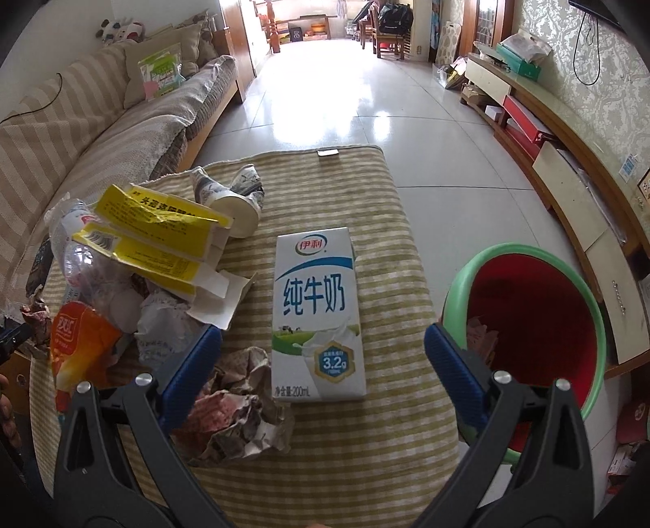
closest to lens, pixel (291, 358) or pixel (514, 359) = pixel (291, 358)
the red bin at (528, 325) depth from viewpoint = 11 in
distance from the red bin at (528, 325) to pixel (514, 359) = 3 in
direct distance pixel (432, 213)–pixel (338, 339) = 31 in
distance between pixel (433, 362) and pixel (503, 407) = 2 in
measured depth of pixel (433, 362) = 4 in
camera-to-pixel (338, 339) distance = 5 in
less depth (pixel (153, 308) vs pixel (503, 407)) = pixel (503, 407)
